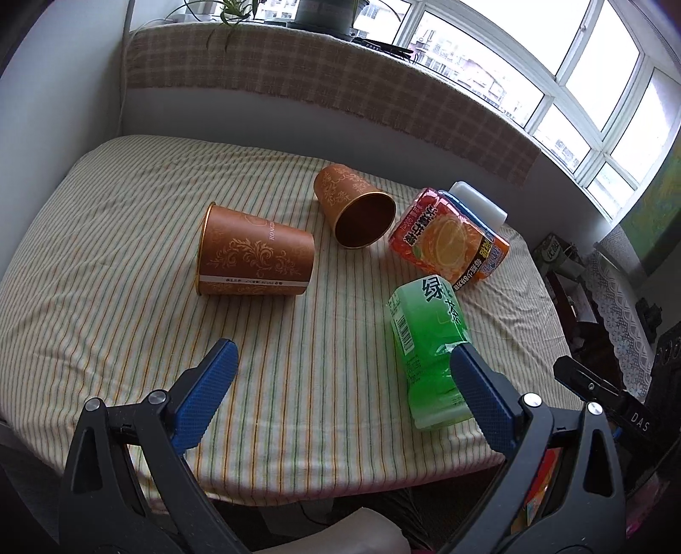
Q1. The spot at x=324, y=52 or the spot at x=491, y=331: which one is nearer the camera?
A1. the spot at x=491, y=331

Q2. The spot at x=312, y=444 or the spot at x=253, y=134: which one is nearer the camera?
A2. the spot at x=312, y=444

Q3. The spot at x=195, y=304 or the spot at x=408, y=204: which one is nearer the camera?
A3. the spot at x=195, y=304

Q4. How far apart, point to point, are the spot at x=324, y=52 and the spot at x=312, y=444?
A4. about 0.519 m

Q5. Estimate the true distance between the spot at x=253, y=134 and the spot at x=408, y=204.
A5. about 0.321 m

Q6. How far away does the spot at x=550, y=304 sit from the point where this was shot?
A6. about 0.379 m

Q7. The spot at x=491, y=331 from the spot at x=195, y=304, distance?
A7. about 0.323 m

